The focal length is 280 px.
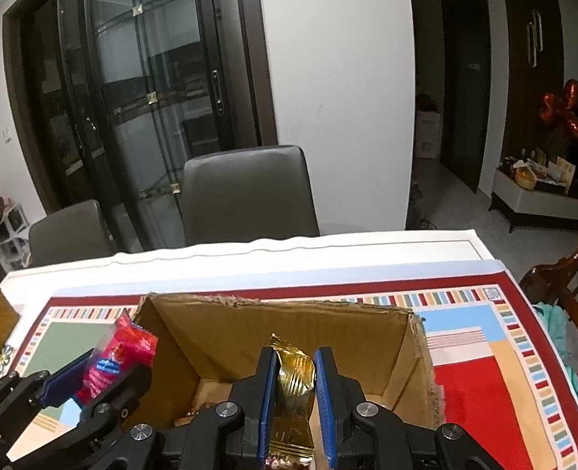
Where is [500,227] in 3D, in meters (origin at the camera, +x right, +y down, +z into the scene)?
(1.633, -0.127, 1.770)

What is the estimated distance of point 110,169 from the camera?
133.0cm

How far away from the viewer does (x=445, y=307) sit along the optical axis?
0.365 meters

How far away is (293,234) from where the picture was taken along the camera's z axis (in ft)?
2.574

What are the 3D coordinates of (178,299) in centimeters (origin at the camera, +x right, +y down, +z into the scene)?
(-9.5, 5.3, 22.6)

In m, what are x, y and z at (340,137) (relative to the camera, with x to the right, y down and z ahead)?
(0.214, -0.419, 1.147)

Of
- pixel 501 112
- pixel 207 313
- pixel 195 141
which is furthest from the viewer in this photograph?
pixel 501 112

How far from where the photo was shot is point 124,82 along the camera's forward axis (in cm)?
109.8

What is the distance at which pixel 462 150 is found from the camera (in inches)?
96.80

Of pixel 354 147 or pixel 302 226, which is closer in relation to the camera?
pixel 302 226

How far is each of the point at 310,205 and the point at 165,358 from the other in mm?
594

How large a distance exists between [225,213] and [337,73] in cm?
72.4

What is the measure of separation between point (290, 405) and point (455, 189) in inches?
109.84

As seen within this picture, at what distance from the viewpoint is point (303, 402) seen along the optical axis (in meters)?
0.098

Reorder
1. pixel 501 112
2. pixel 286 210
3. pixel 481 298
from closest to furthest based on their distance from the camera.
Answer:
pixel 481 298, pixel 286 210, pixel 501 112

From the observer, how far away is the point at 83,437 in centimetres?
6.9

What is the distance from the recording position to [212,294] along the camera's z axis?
446mm

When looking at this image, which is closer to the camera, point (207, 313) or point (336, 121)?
point (207, 313)

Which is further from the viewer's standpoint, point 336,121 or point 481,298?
point 336,121

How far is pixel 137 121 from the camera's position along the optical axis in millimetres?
1218

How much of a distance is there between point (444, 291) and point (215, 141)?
121.2 cm

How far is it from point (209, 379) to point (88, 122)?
1.627m

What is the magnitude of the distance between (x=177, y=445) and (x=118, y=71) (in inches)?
62.05
